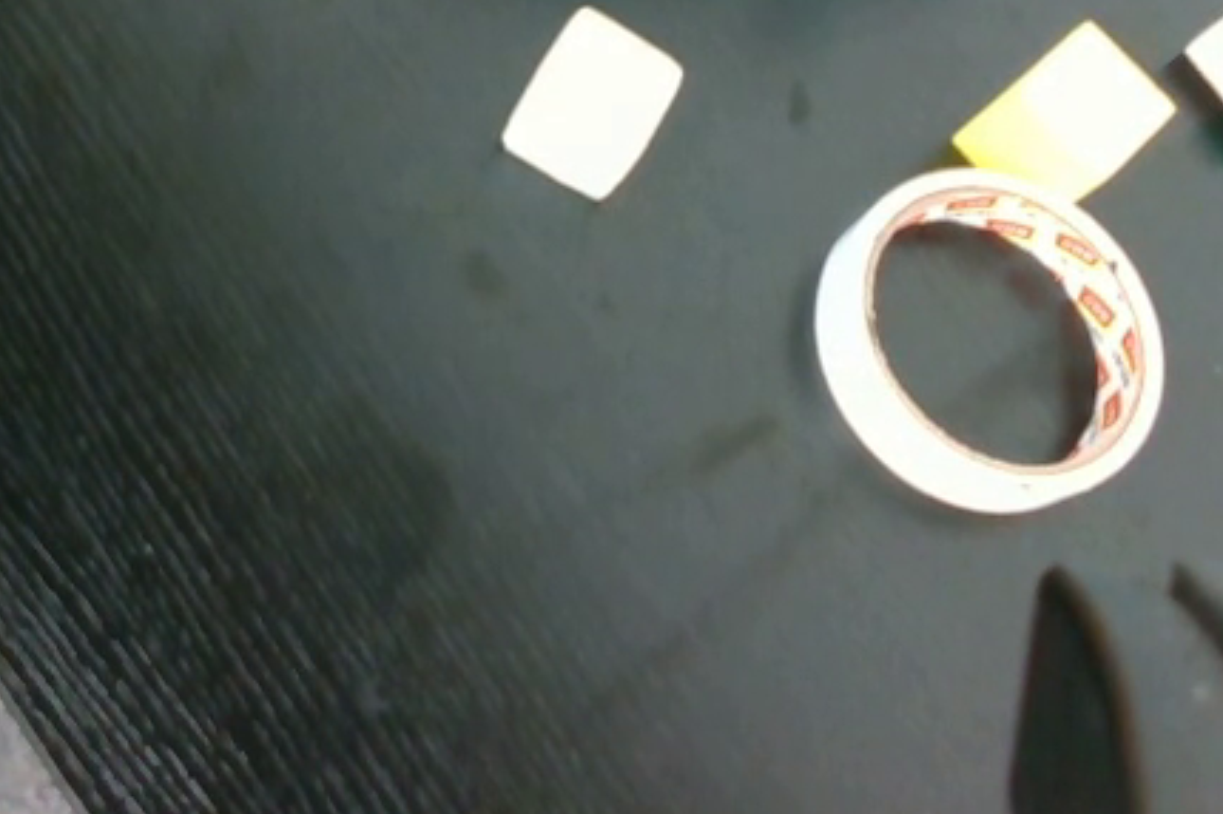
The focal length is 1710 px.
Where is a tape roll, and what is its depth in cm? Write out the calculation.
Location: (988, 334)
Edges: (863, 217), (1117, 470)
Size in pixels = sqrt((1117 - 863)**2 + (470 - 217)**2) = 359 px
Real size ~ 9.3 cm
Distance from the camera = focal length * real size / size in pixels = 1710 * 9.3 / 359 = 44.3 cm
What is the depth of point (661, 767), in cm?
41.6
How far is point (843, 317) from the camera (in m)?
0.459
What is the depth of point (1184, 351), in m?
0.502
